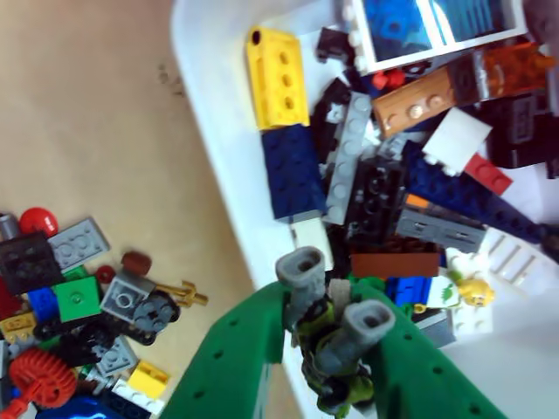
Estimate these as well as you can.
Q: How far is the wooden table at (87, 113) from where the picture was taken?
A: 0.186 metres
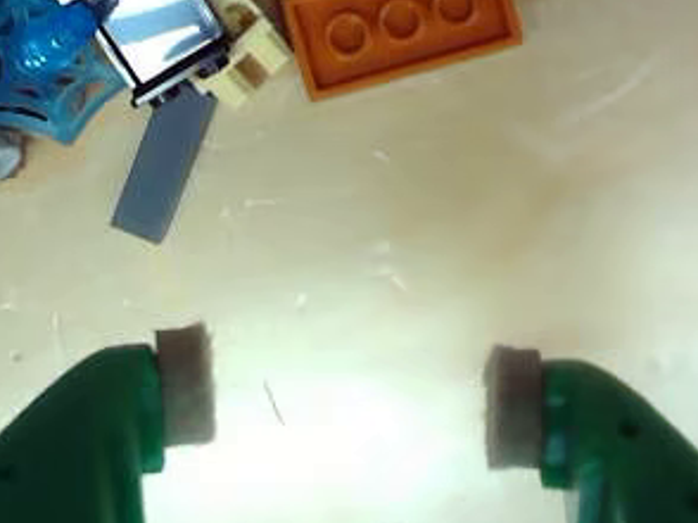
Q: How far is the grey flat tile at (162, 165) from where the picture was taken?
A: 0.162 metres
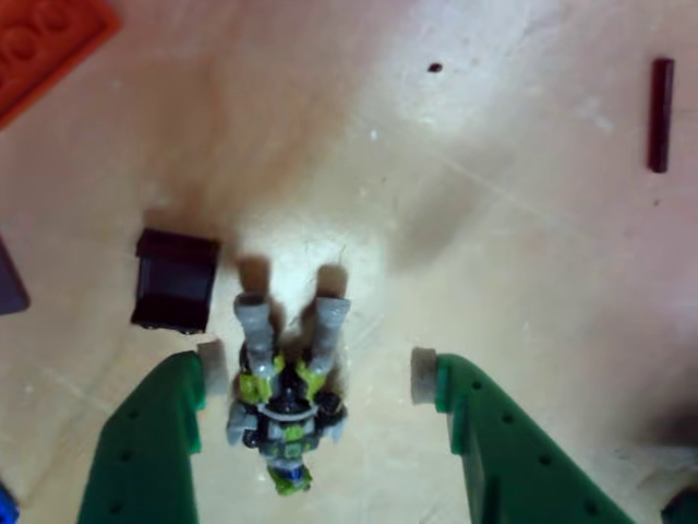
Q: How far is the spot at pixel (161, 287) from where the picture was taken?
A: 0.114 metres
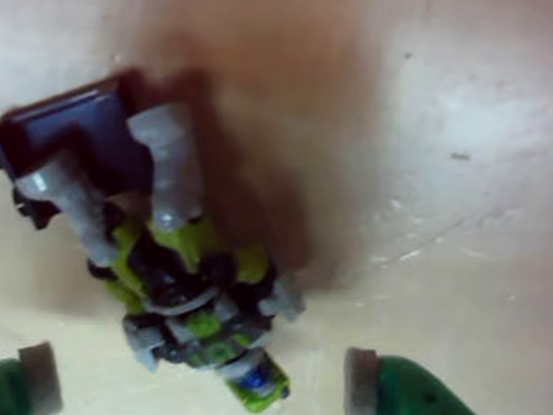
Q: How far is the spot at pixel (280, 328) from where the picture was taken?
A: 0.126 metres
